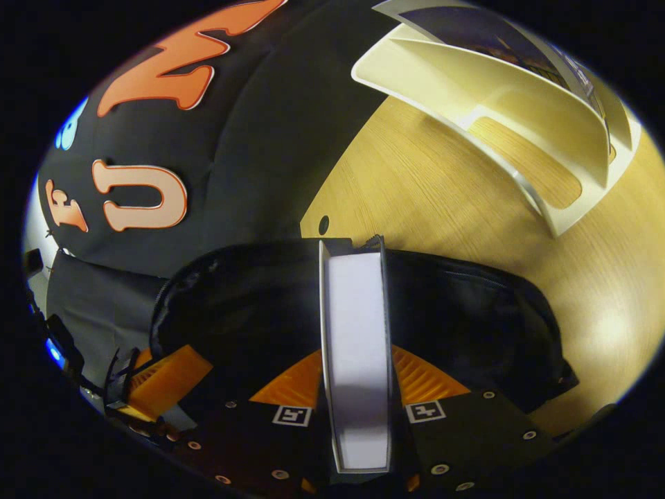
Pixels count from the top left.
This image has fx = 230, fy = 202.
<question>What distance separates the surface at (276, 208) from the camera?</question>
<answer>Approximately 25.9 inches.</answer>
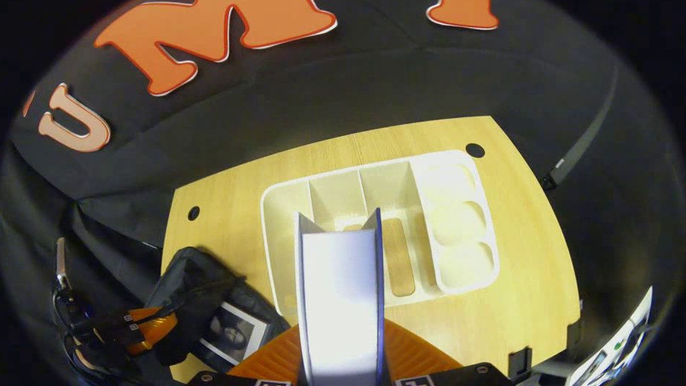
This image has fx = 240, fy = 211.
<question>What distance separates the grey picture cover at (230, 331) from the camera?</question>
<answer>Approximately 14.5 inches.</answer>
